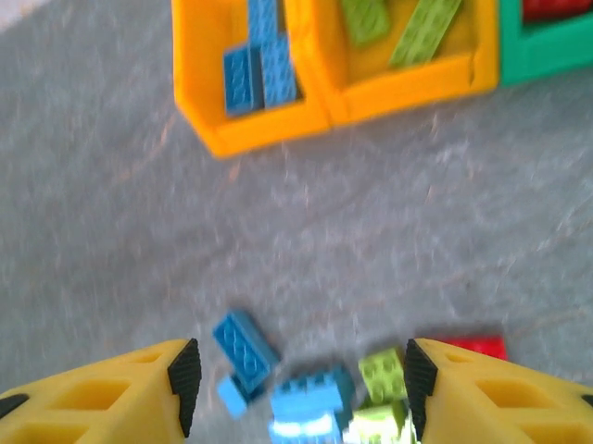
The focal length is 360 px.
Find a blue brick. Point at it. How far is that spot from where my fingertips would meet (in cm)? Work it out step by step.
Where the fingertips would meet: at (301, 355), depth ≈ 9.3 cm
Blue brick: at (252, 356), depth ≈ 32.1 cm
Ahead = object depth − fingertip depth = 32.1 − 9.3 = 22.8 cm
Right of the fingertips ≈ -4.3 cm
Down from the fingertips ≈ 8.7 cm
Distance = √(ahead² + right² + down²) = √(22.8² + (-4.3)² + 8.7²) = 24.8 cm
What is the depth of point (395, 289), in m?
0.292
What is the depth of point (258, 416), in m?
0.338
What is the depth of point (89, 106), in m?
0.484
